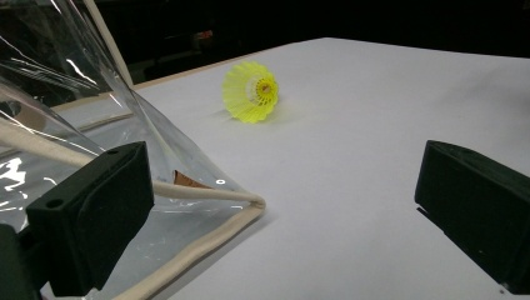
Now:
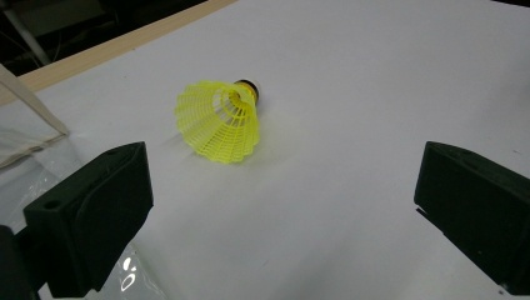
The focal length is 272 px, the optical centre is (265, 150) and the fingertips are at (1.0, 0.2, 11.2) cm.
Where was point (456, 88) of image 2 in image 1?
[421, 90]
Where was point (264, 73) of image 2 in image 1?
[282, 83]
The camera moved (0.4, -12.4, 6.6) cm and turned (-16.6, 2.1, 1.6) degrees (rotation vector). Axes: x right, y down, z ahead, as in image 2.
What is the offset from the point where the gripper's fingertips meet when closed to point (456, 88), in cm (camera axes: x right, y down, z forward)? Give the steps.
Same point in image 1: (421, 90)
Lens distortion: small
Corrected for the turn = (421, 90) rotated by (16.6, -2.1, -1.6) degrees = (422, -3)
Disparity in y = -3 − 88 = -91 px
Pixels from centre = -3 − 150 = -153 px
Depth = (focal length × move down − pixels from centre × move ahead) ÷ disparity = (272 × (-12.4) − (-153) × 6.6) ÷ (-91) = (-3372.8 − (-1009.8)) ÷ (-91) = -2363 ÷ (-91) = 26.0 cm
Right of the camera ≈ 18.6 cm
Down from the camera ≈ -6.0 cm
From the fingertips = (right, down, depth) − fingertips = (18.6, -6.0, 26.0) − (1.0, 0.2, 11.2) = (17.6, -6.2, 14.8) cm
Between the fingers? no
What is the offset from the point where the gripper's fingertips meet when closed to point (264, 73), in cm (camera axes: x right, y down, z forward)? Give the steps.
Same point in image 1: (282, 83)
Lens distortion: small
Corrected for the turn = (282, 83) rotated by (16.6, -2.1, -1.6) degrees = (270, -10)
Disparity in y = -10 − 73 = -83 px
Pixels from centre = -10 − 150 = -160 px
Depth = (focal length × move down − pixels from centre × move ahead) ÷ disparity = (272 × (-12.4) − (-160) × 6.6) ÷ (-83) = (-3372.8 − (-1056)) ÷ (-83) = -2316.8 ÷ (-83) = 27.9 cm
Right of the camera = (x − centre x) × depth ÷ focal length = (264 − 265) × 27.9 ÷ 272 = -0.1 cm
Down from the camera = (y − centre y) × depth ÷ focal length = (73 − 150) × 27.9 ÷ 272 = -7.9 cm
From the fingertips = (right, down, depth) − fingertips = (-0.1, -7.9, 27.9) − (1.0, 0.2, 11.2) = (-1.1, -8.1, 16.7) cm
Between the fingers? no
